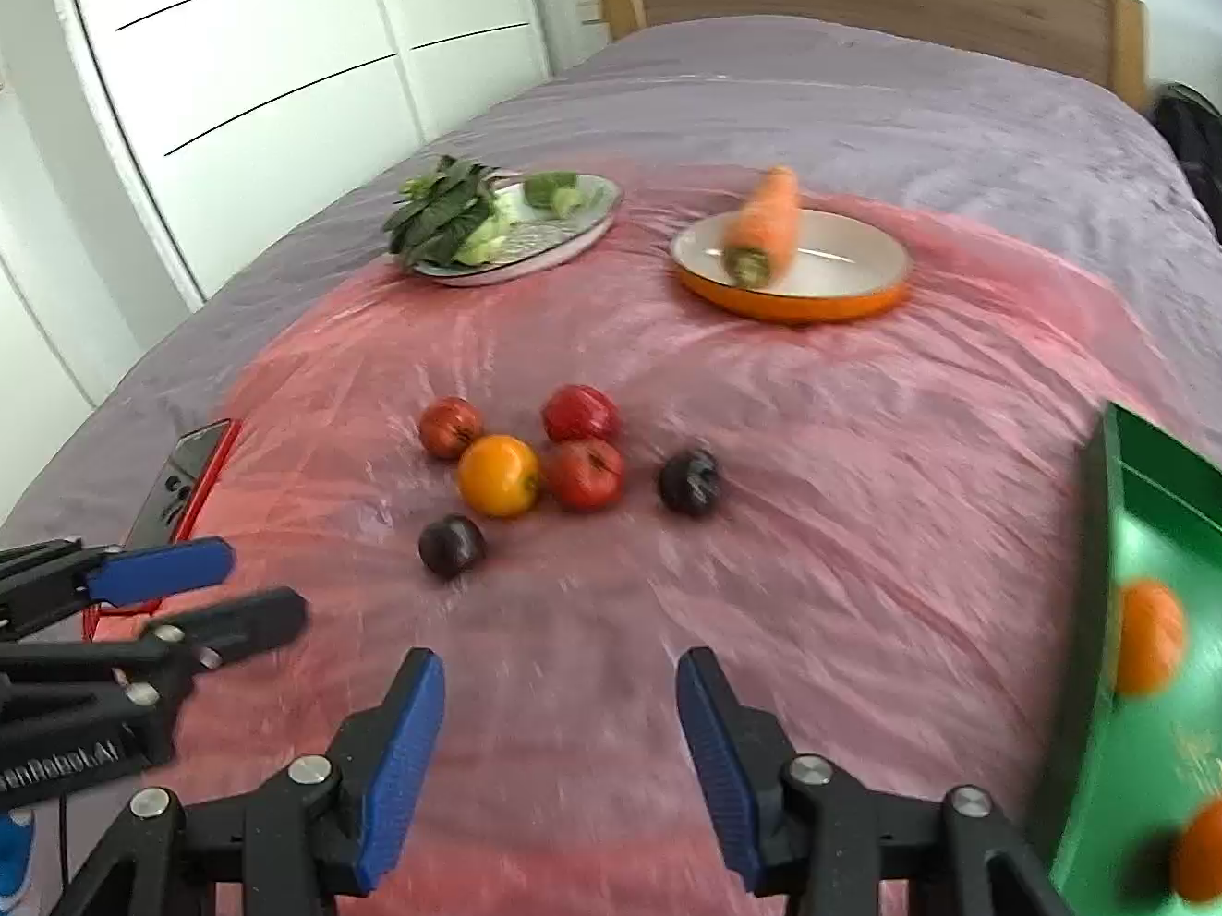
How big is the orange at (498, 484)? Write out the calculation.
True span ~ 3.7 cm
Opposite edges: (498, 435), (498, 516)
Span in the image = 516 - 435 = 81 px
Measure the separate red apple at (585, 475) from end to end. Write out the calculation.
True span ~ 3.5 cm
Opposite edges: (542, 475), (622, 475)
Span in the image = 622 - 542 = 80 px
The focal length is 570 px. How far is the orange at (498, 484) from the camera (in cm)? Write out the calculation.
Depth = focal length * true span / span in the image = 570 * 3.7 / 81 = 26.0 cm
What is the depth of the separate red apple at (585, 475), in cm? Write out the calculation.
Depth = focal length * true span / span in the image = 570 * 3.5 / 80 = 24.9 cm
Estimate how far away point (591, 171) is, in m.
0.49
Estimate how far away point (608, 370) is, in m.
0.30
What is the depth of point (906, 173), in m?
0.44
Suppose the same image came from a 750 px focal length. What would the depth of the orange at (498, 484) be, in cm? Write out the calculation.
Depth = focal length * true span / span in the image = 750 * 3.7 / 81 = 34.3 cm
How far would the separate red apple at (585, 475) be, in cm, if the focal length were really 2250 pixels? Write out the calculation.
Depth = focal length * true span / span in the image = 2250 * 3.5 / 80 = 98.4 cm
